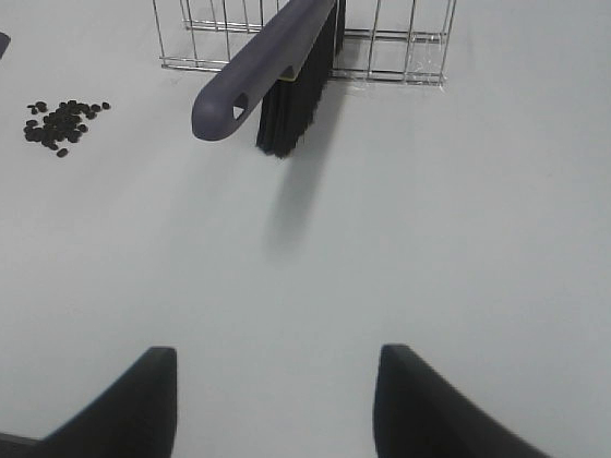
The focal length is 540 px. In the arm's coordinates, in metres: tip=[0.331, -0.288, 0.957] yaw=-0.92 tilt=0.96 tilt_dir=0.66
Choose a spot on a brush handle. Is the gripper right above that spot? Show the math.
Brush handle: pixel (276, 53)
Going straight down, the gripper lands: below the image
Gap right in the image ~ 0.004 m
Gap up in the image ~ 0.271 m
Image right, in the arm's axes = (cos(yaw), sin(yaw)) = (cos(-0.92), sin(-0.92)) = (0.606, -0.796)
Image up, in the arm's axes = (-sin(yaw), cos(yaw)) = (0.796, 0.606)
Move = gap right * image right + gap up * image up = 0.004 * (0.606, -0.796) + 0.271 * (0.796, 0.606) = (0.218, 0.161) m
Target = tip + move = (0.331, -0.288) + (0.218, 0.161) = (0.549, -0.127) m
Length of the move = sqrt(0.218**2 + 0.161**2) = 0.271 m
Lined up (within 0.02 m)? 0.271 >= 0.02, so no
